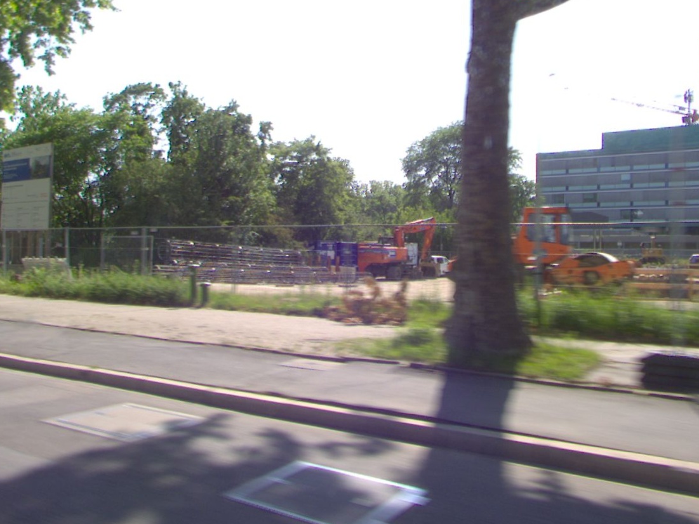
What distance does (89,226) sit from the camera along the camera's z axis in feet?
119

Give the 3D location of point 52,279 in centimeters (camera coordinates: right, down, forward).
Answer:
(-847, 48, 1765)

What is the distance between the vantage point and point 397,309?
11727mm

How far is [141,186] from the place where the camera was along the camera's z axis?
107 feet

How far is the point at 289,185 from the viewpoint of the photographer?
48.6m

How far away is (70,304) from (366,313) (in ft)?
26.3

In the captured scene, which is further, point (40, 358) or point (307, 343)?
point (307, 343)

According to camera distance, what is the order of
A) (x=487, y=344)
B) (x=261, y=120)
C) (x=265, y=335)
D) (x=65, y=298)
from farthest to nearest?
(x=261, y=120) → (x=65, y=298) → (x=265, y=335) → (x=487, y=344)

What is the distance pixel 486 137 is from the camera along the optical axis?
7.88 metres

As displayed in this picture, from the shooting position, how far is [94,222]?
120ft

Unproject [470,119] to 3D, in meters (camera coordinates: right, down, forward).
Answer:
(1.56, -1.78, 8.03)

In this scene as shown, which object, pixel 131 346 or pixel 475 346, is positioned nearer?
pixel 475 346

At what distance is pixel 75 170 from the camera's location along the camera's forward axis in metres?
34.1

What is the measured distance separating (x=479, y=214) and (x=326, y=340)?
10.6 feet

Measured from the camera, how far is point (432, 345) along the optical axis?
26.6 feet

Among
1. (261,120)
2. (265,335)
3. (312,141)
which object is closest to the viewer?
(265,335)

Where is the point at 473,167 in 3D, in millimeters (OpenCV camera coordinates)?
(1587, -1170, 7940)

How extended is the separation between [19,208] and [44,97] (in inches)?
1633

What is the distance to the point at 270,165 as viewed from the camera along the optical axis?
46.3m

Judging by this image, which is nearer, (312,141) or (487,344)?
(487,344)

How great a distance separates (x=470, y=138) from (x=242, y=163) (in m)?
30.1

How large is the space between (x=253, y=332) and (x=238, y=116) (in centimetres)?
3503

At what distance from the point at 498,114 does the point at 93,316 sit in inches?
365
